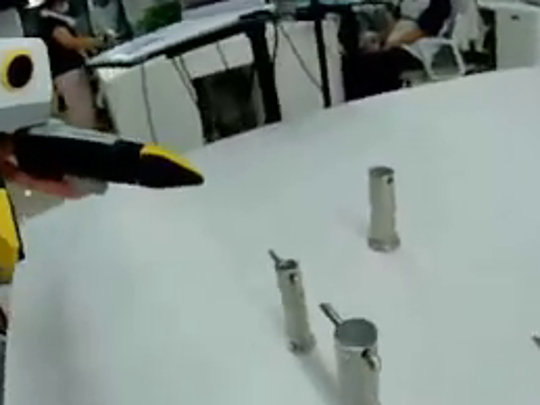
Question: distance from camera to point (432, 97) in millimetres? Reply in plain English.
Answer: In camera coordinates, point (432, 97) has a depth of 703 millimetres.

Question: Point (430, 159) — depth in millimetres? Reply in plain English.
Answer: The distance between the lens and point (430, 159) is 479 millimetres.

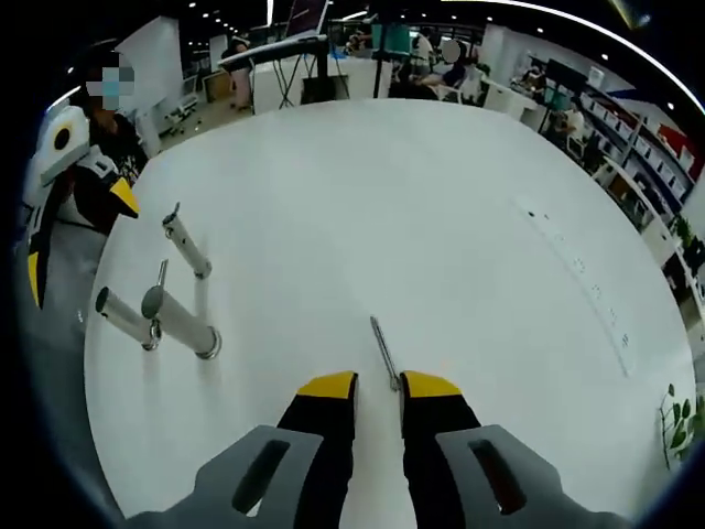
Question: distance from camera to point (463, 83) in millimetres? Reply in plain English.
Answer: In camera coordinates, point (463, 83) has a depth of 1662 millimetres.

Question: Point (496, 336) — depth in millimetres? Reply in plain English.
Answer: The distance between the lens and point (496, 336) is 149 millimetres.

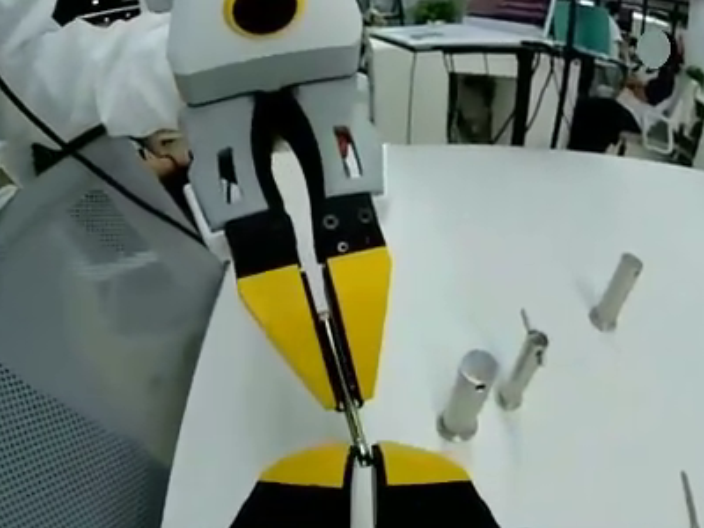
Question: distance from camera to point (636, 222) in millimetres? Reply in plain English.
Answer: In camera coordinates, point (636, 222) has a depth of 371 millimetres.

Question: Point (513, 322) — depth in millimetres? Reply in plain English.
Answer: The distance between the lens and point (513, 322) is 266 millimetres.

